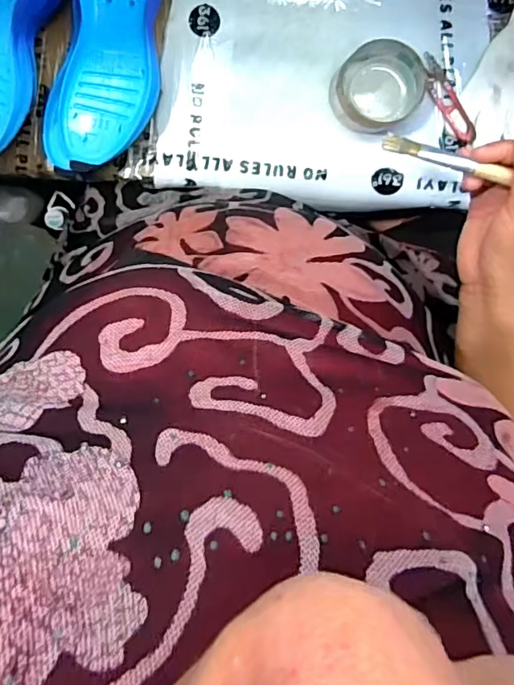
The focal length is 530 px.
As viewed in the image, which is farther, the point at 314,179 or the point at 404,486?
the point at 314,179

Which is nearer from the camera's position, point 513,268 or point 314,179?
point 513,268

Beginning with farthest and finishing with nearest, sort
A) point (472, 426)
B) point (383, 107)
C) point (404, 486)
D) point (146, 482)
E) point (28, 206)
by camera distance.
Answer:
point (28, 206) → point (383, 107) → point (472, 426) → point (404, 486) → point (146, 482)

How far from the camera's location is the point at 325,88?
0.50 meters

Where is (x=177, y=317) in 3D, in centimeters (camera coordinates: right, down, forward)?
(-3.8, -1.6, 25.6)

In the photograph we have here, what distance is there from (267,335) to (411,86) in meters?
0.35

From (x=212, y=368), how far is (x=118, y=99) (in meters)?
0.34

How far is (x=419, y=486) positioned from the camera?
24.9 cm

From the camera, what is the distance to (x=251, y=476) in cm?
22.2

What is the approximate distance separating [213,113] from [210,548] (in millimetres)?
429

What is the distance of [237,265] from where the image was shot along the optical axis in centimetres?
36.4

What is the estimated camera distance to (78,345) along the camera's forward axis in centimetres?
24.7

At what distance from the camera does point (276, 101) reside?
502 millimetres

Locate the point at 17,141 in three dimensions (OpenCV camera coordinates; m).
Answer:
(-0.244, -0.206, 0.494)

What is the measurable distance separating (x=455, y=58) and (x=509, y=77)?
61 millimetres

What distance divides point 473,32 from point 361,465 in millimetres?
492

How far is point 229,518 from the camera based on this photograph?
0.686ft

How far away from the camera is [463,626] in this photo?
9.12 inches

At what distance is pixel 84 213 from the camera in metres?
0.57

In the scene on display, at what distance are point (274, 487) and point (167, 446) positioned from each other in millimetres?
44

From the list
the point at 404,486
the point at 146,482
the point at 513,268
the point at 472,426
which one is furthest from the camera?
the point at 513,268

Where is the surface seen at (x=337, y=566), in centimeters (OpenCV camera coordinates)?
(2.8, 7.4, 21.7)
